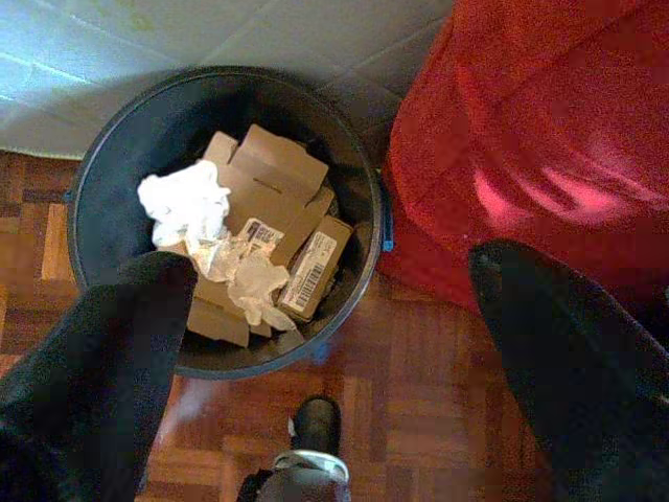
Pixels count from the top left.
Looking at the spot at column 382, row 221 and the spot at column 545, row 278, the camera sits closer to the spot at column 545, row 278.
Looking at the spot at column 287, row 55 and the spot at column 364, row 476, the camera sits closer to the spot at column 287, row 55.
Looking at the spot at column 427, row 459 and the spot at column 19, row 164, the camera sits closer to the spot at column 427, row 459.
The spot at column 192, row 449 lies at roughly 0.63 m from the camera.
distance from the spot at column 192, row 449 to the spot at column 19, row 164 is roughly 0.55 m
